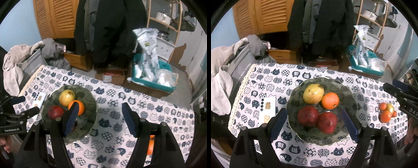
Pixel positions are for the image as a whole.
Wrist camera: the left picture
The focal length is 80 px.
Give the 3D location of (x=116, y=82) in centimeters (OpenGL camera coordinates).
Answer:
(15.6, 1.3, -72.8)

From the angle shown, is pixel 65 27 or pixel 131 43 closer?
pixel 131 43

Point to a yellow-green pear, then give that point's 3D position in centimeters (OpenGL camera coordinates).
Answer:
[66,97], at (-13.0, -5.6, -29.3)

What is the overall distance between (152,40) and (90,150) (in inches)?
26.63

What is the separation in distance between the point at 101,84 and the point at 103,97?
2.44 inches

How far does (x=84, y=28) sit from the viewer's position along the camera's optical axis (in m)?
0.45

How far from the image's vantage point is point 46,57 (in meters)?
0.66

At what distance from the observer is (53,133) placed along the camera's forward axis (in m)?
0.05

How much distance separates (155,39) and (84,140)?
697 millimetres

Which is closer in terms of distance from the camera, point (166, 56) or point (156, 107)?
point (156, 107)

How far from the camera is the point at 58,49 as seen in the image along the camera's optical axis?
719 millimetres

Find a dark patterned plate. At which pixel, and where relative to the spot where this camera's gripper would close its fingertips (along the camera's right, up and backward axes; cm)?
(90, 103), offset (-4.2, -4.8, -20.4)

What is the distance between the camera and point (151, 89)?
17.44 inches

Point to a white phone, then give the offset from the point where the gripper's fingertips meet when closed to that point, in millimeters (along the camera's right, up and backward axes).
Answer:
[38, 100], offset (-339, -55, -209)

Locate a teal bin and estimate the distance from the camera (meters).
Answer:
[152,82], 0.406 meters

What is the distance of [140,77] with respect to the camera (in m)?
0.49

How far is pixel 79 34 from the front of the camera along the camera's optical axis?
0.50m

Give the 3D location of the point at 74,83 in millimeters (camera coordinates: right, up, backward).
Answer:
(-130, 0, -390)

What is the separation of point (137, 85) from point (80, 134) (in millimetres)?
423

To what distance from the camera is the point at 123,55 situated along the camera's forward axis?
54.7cm

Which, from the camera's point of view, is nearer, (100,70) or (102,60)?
(102,60)
